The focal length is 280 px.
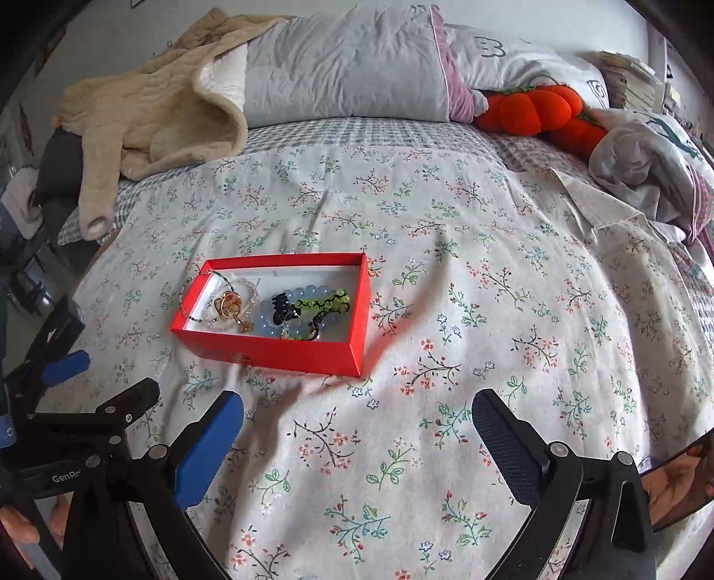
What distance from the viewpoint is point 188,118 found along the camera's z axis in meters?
0.570

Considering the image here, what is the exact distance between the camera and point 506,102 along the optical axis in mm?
495

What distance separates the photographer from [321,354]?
7.95 inches

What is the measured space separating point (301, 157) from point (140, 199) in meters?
0.463

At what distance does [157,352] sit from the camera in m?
0.261

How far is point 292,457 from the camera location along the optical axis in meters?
0.191

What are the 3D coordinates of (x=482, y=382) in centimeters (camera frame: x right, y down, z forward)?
(10.8, 5.9, 21.6)

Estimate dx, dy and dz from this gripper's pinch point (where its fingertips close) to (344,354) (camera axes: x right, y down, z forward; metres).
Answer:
(-0.011, -0.007, 0.068)

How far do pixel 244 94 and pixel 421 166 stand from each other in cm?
57.9

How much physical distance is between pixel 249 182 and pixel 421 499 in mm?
541

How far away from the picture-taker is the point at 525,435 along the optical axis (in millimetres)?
71

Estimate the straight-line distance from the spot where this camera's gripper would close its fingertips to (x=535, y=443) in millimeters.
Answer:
84

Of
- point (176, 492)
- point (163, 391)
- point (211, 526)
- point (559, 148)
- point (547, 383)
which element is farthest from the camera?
point (559, 148)

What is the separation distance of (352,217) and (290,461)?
307 millimetres

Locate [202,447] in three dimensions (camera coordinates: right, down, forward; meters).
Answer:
(-0.051, 0.044, 0.073)

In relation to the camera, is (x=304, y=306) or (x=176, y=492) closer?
(x=176, y=492)

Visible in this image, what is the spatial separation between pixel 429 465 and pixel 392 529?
0.192 feet

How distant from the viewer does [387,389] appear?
22.6cm

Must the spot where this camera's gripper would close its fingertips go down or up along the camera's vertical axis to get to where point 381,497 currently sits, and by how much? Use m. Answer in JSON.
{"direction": "down", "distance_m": 0.096}

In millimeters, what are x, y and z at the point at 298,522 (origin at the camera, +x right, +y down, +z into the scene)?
(-44, 152, 156)

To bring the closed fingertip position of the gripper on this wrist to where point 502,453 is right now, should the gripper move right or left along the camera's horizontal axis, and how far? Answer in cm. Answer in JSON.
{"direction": "right", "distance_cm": 4.9}

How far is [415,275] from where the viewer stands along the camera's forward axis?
0.965 ft

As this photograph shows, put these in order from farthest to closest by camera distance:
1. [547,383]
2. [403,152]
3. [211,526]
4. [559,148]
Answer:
[559,148] → [403,152] → [547,383] → [211,526]

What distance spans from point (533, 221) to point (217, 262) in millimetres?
449

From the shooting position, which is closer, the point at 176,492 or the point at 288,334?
the point at 176,492

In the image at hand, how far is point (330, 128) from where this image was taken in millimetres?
552
